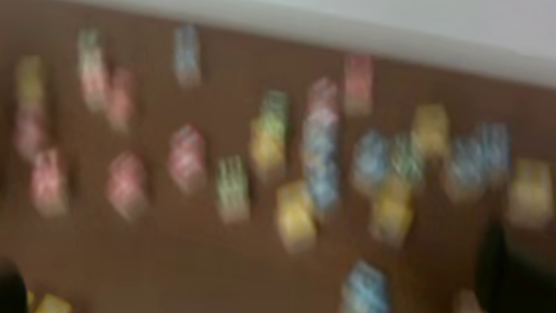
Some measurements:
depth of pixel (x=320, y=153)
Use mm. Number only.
512
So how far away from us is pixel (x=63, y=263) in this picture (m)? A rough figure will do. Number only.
0.46
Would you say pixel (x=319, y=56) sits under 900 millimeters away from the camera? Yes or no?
yes
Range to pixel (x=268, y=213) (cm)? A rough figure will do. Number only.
49
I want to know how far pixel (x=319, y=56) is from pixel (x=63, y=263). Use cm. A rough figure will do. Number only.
41
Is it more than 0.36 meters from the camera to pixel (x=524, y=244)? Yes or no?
yes
